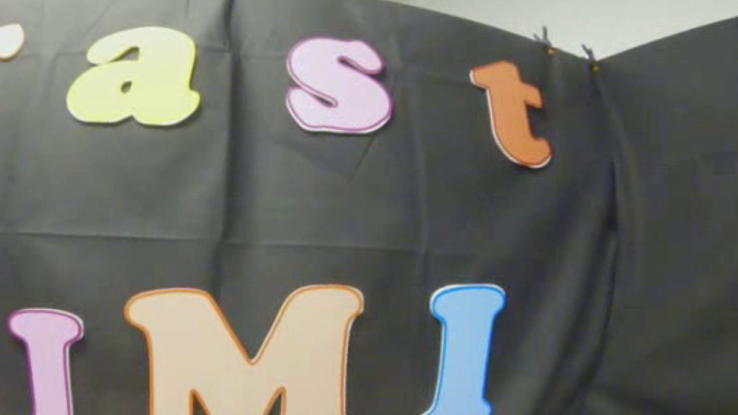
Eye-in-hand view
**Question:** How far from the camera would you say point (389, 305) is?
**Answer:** Looks like 700 mm.

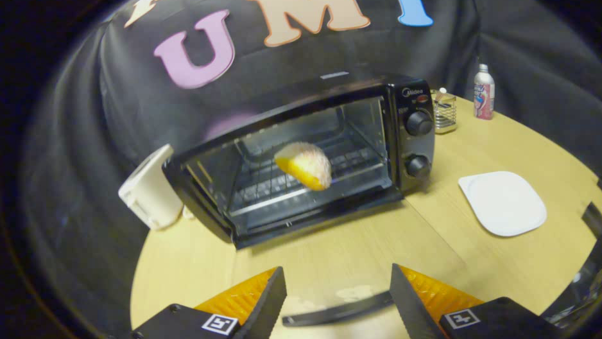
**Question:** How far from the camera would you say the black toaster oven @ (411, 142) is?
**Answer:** Looks like 228 mm.

